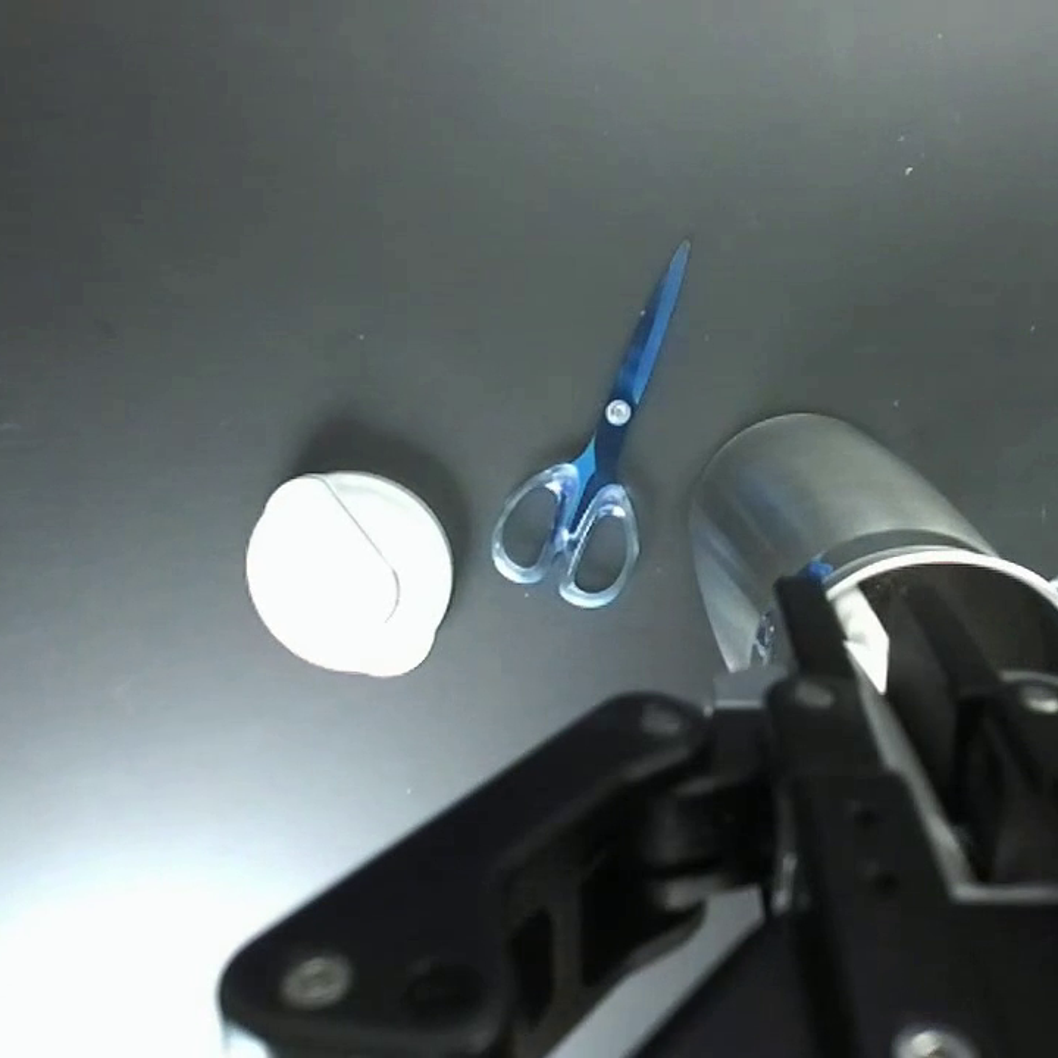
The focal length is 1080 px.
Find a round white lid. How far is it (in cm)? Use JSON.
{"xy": [348, 545], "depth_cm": 46.1}
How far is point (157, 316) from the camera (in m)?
0.455
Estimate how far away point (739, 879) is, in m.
0.127
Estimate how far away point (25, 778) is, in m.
0.501
